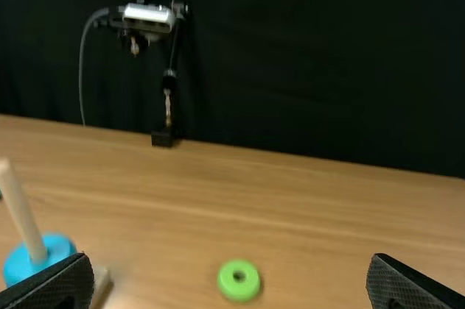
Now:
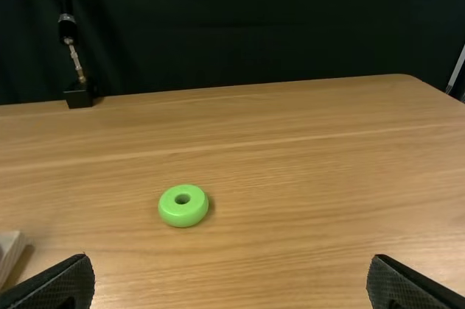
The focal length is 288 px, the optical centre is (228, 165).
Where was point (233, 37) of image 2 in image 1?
[307, 109]
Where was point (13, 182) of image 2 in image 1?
[102, 213]
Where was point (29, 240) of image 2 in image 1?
[111, 275]
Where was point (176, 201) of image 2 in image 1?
[233, 276]
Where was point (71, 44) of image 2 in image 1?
[168, 95]
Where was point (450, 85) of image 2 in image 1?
out of view
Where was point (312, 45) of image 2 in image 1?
[380, 131]
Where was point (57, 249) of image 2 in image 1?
[131, 292]
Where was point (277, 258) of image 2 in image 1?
out of view
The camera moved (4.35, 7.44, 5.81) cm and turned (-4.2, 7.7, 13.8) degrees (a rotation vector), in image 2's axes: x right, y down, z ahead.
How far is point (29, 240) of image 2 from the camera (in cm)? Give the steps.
Match in image 1: (111, 275)
Lens distortion: small
Corrected for the turn = (111, 275) rotated by (4.2, -7.7, -13.8) degrees = (97, 287)
Disparity in x = 97 - 29 = 68 px
Pixels from centre = 97 - 228 = -131 px
Depth = (focal length * move right - pixels from centre * move ahead) / disparity = (288 * 4.35 - (-131) * 5.81) / 68 = (1252.8 - (-761.11)) / 68 = 2013.91 / 68 = 29.6 cm
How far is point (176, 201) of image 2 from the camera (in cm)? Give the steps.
Match in image 1: (233, 276)
Lens distortion: small
Corrected for the turn = (233, 276) rotated by (4.2, -7.7, -13.8) degrees = (218, 253)
Disparity in y = 253 - 201 = 52 px
Pixels from centre = 253 - 165 = 88 px
Depth = (focal length * move down - pixels from centre * move ahead) / disparity = (288 * 7.44 - 88 * 5.81) / 52 = (2142.72 - 511.28) / 52 = 1631.44 / 52 = 31.4 cm
